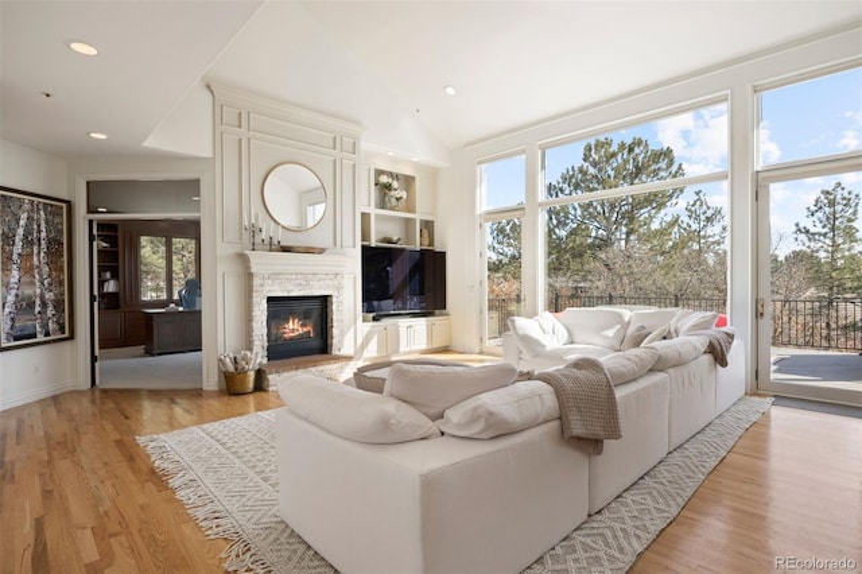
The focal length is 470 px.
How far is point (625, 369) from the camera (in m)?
2.592
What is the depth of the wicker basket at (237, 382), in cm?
480.9
